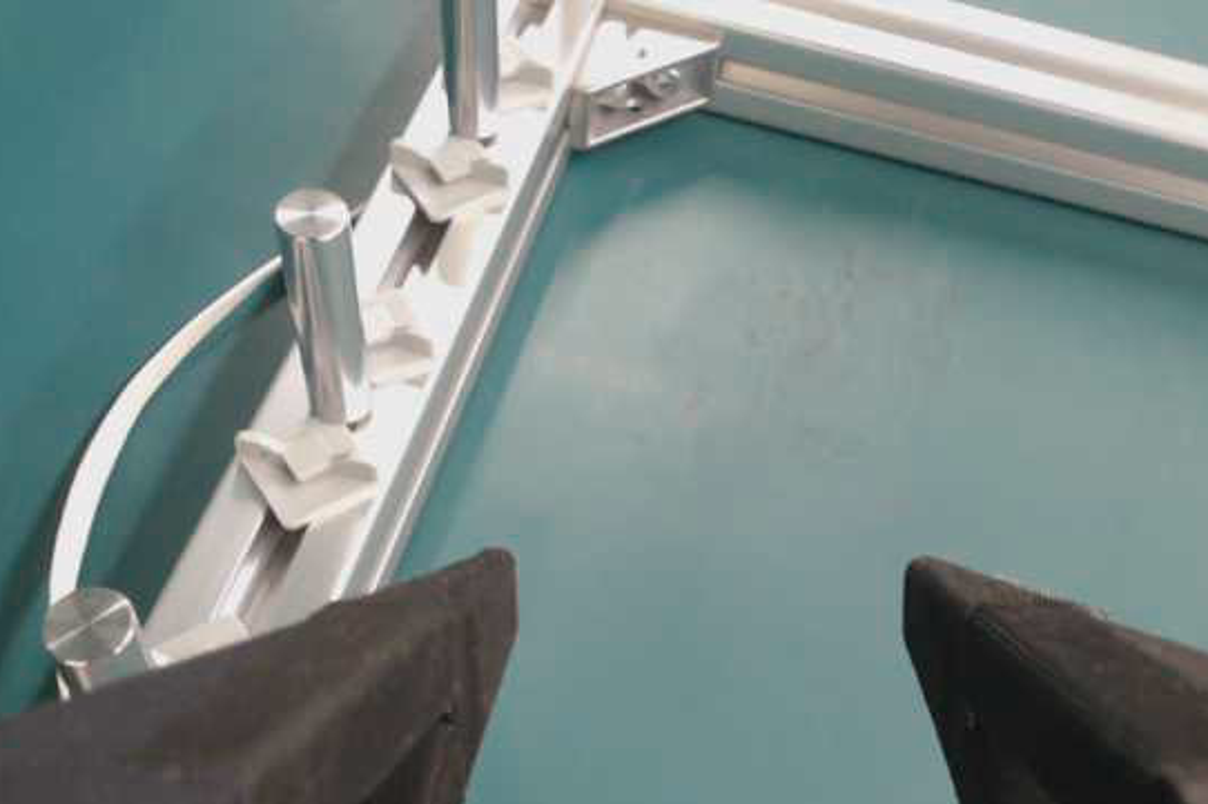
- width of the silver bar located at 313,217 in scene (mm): 11
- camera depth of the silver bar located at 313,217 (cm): 23.2
